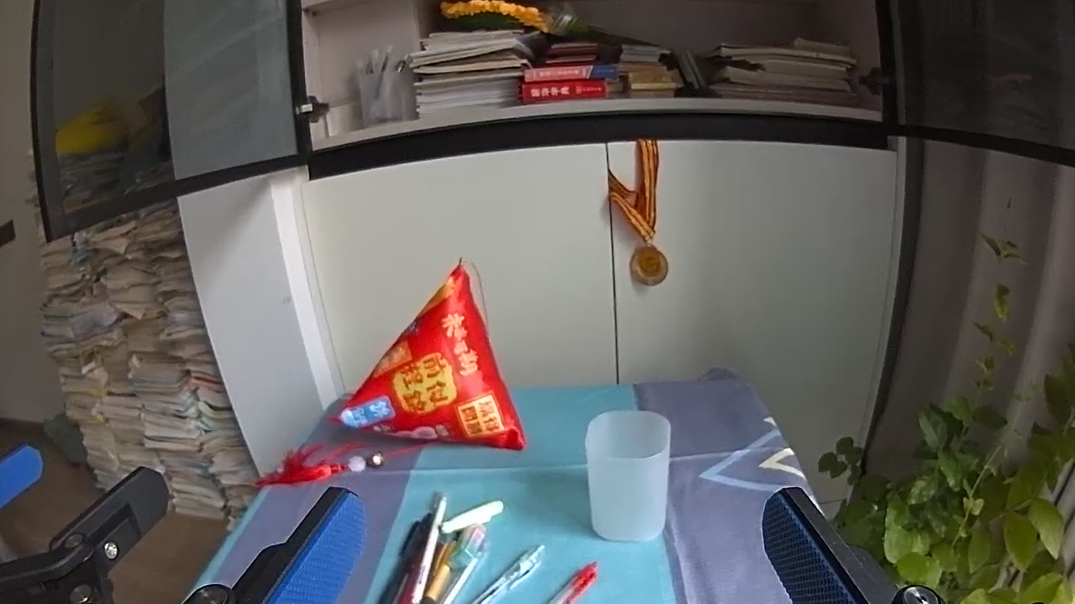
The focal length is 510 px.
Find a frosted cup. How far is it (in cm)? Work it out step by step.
Position in the image: (627, 444)
Opposite edges: (628, 411), (628, 540)
Size in pixels = 540 - 411 = 129 px
Real size ≈ 11.3 cm
Distance from the camera = focal length * real size / size in pixels = 510 * 11.3 / 129 = 44.7 cm
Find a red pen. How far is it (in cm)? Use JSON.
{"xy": [562, 601], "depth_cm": 36.0}
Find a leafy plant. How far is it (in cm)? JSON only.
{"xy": [972, 526], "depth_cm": 46.5}
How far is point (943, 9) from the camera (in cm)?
50.4
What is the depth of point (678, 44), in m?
0.939
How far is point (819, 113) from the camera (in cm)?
71.7
